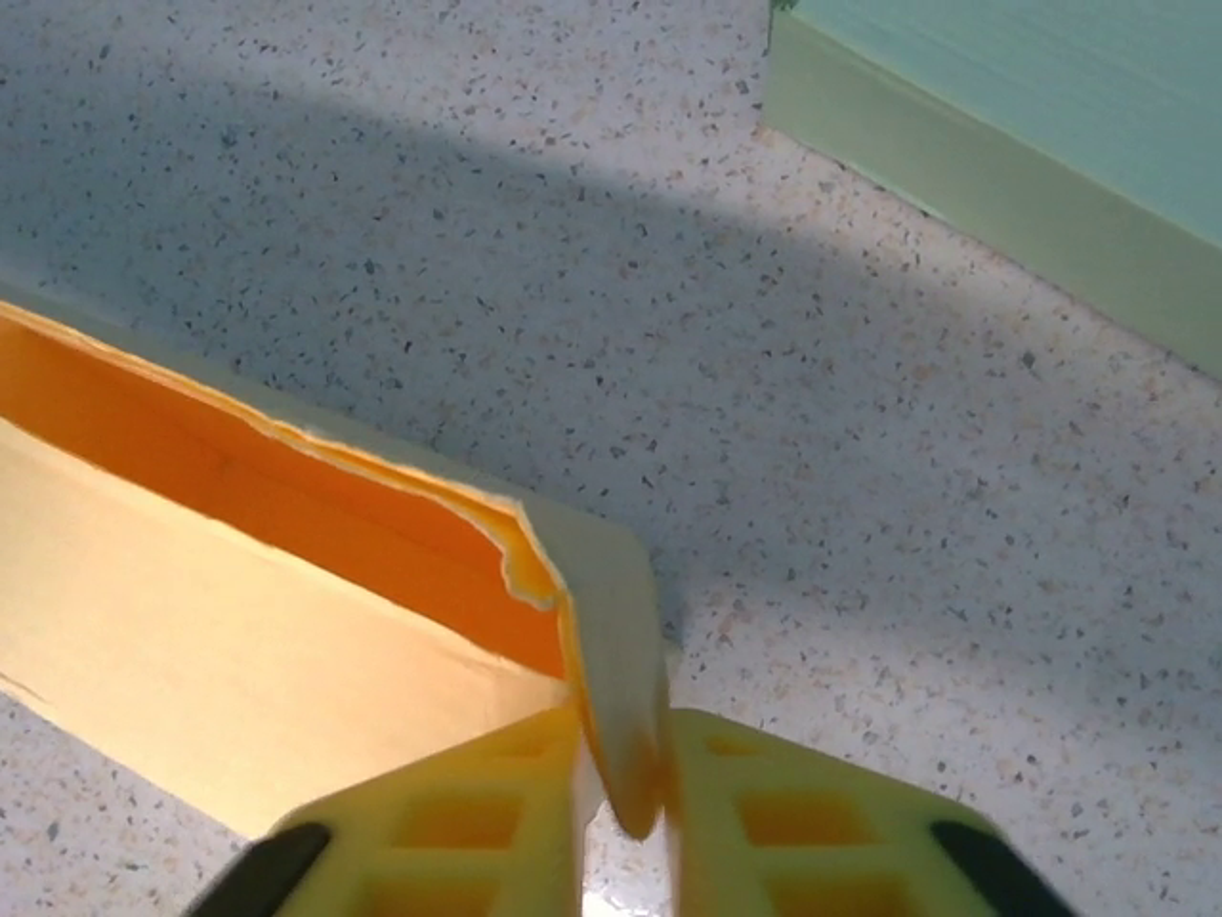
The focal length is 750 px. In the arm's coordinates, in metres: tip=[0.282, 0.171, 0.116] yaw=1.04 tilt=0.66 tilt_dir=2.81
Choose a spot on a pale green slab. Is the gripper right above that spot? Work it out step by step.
Pale green slab: at (1054, 125)
Where the gripper would land: (686, 670)
Gap right in the image ≈ 0.086 m
Gap up in the image ≈ 0.118 m
Image right, in the arm's axes = (cos(yaw), sin(yaw)) = (cos(1.04), sin(1.04)) = (0.506, 0.862)
Image up, in the arm's axes = (-sin(yaw), cos(yaw)) = (-0.862, 0.506)
Move = gap right × image right + gap up × image up = 0.086 × (0.506, 0.862) + 0.118 × (-0.862, 0.506) = (-0.058, 0.134) m
Target = tip + move = (0.282, 0.171) + (-0.058, 0.134) = (0.224, 0.305) m
Distance to move = √((-0.058)² + 0.134²) = 0.146 m
Lined up (within 0.02 m)? 0.146 ≥ 0.02, so no
